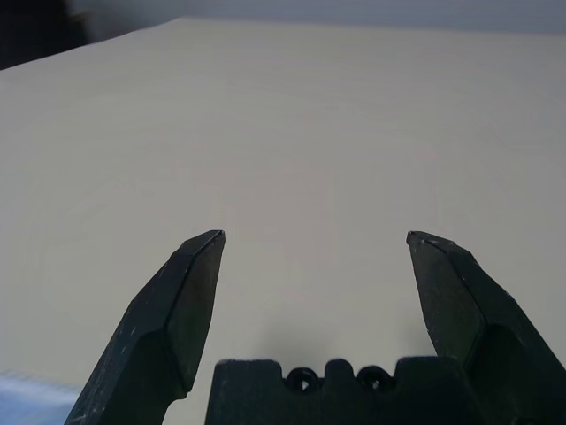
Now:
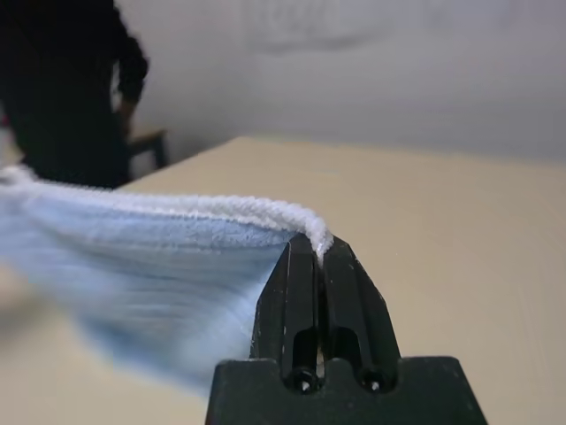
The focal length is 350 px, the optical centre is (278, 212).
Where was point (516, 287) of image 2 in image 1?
[494, 105]
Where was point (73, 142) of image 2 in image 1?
out of view
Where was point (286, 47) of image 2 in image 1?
out of view
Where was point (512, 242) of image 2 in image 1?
[485, 77]
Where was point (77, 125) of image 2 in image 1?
out of view
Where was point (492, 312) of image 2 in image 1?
[473, 122]
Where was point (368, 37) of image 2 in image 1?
out of view
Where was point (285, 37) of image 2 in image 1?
out of view
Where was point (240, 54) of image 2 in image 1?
out of view
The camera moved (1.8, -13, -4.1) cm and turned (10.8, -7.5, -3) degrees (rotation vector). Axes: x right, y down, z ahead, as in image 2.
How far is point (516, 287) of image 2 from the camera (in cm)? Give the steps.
Match in image 1: (494, 105)
Lens distortion: small
Without the rotation = (494, 105) rotated by (-10.8, 7.5, 3) degrees = (557, 180)
Disparity in y = 180 − 287 = -107 px
Pixels from centre = 180 − 212 = -32 px
Depth = (focal length × move down − pixels from centre × move ahead) ÷ disparity = (350 × (-13) − (-32) × (-4.1)) ÷ (-107) = (-4550 − 131.2) ÷ (-107) = -4681.2 ÷ (-107) = 43.7 cm
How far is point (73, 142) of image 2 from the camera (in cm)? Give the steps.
Match in image 1: out of view, so can't triangulate
Depth by eye ≈ 103.8 cm
